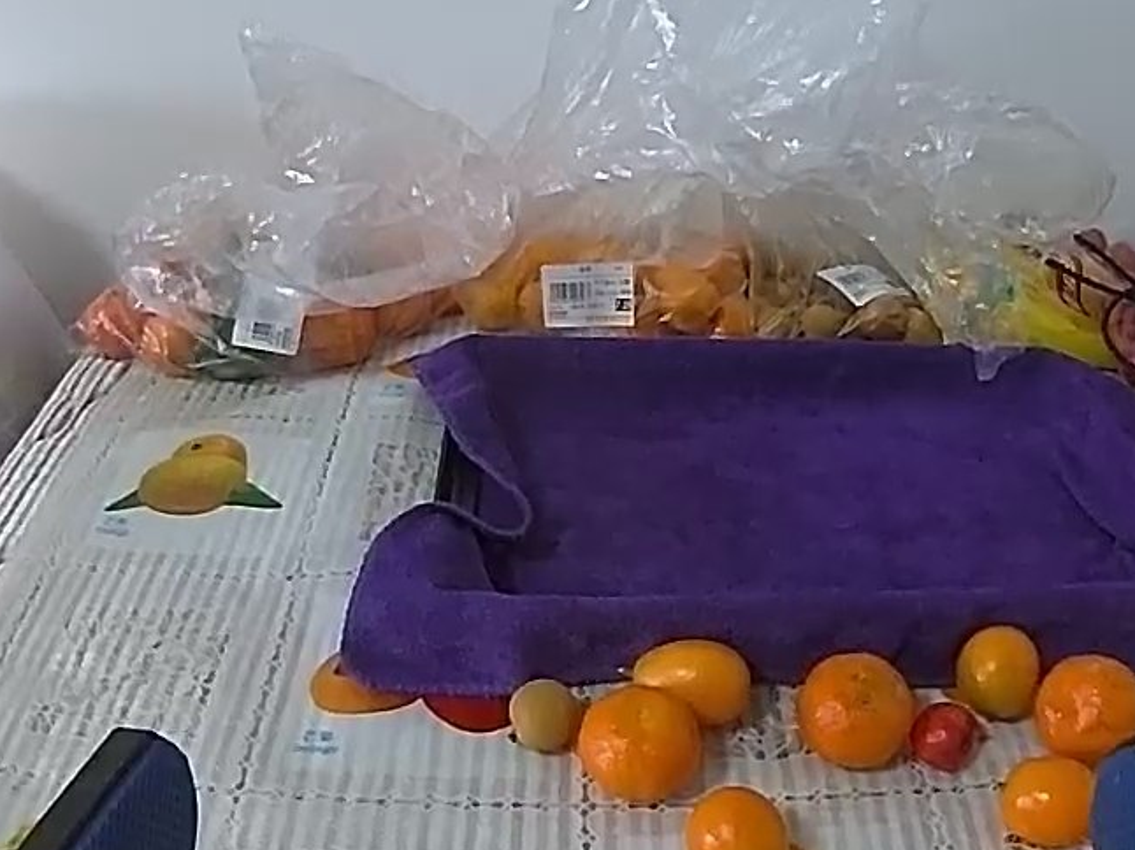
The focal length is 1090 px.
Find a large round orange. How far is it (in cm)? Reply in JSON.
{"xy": [856, 705], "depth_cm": 36.4}
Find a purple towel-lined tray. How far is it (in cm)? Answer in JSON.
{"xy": [798, 508], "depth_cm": 50.0}
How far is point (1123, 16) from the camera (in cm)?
65.3
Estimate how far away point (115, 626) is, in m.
0.411
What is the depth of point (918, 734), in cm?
37.2
